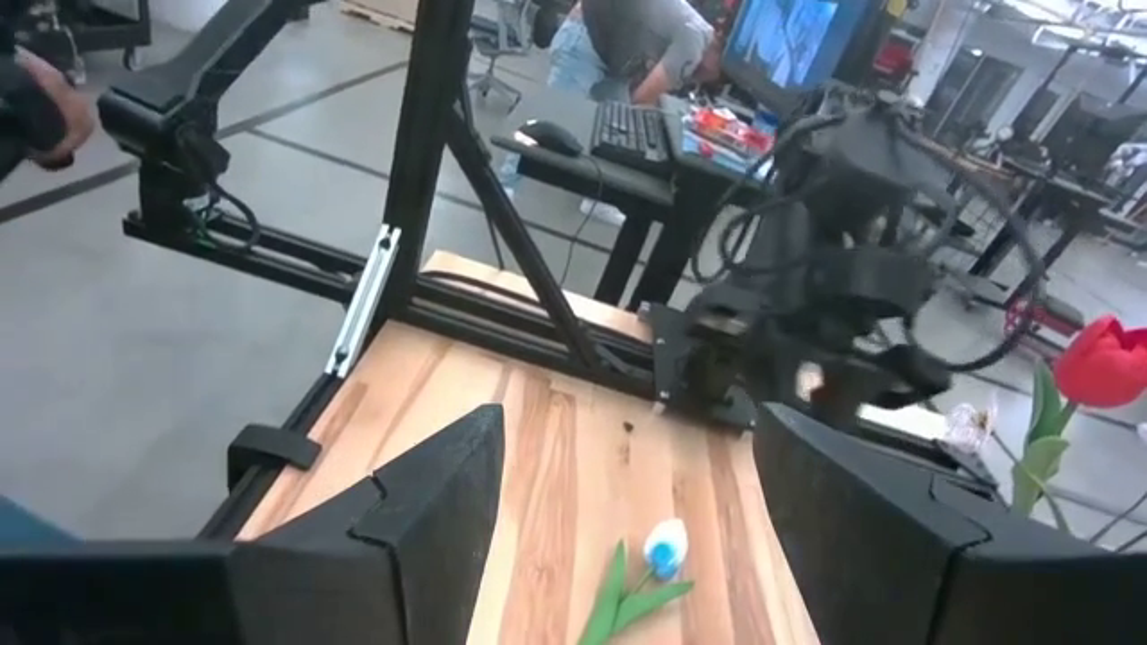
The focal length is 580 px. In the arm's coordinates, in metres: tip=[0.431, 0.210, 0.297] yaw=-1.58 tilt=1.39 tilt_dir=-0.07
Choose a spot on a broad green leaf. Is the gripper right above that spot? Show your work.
Broad green leaf: at (642, 602)
Where the gripper would land: below the picture
Offset right in the picture ≈ 0.144 m
Offset up in the picture ≈ 0.176 m
Picture right, in the arm's axes = (cos(yaw), sin(yaw)) = (cos(-1.58), sin(-1.58)) = (-0.009, -1.000)
Picture up, in the arm's axes = (-sin(yaw), cos(yaw)) = (1.000, -0.009)
Move = offset right × picture right + offset up × picture up = 0.144 × (-0.009, -1.000) + 0.176 × (1.000, -0.009) = (0.175, -0.146) m
New position = tip + move = (0.431, 0.210) + (0.175, -0.146) = (0.606, 0.064) m
Length of the move = √(0.175² + (-0.146)²) = 0.228 m
Lined up (within 0.02 m)? 0.228 ≥ 0.02, so no
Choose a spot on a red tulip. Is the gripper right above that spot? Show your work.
Red tulip: at (1101, 366)
Where the gripper would land: below the picture
Offset right in the picture ≈ 0.262 m
Offset up in the picture ≈ 0.146 m
Picture right, in the arm's axes = (cos(yaw), sin(yaw)) = (cos(-1.58), sin(-1.58)) = (-0.009, -1.000)
Picture up, in the arm's axes = (-sin(yaw), cos(yaw)) = (1.000, -0.009)
Move = offset right × picture right + offset up × picture up = 0.262 × (-0.009, -1.000) + 0.146 × (1.000, -0.009) = (0.144, -0.263) m
New position = tip + move = (0.431, 0.210) + (0.144, -0.263) = (0.575, -0.053) m
Length of the move = √(0.144² + (-0.263)²) = 0.300 m
Lined up (within 0.02 m)? 0.300 ≥ 0.02, so no
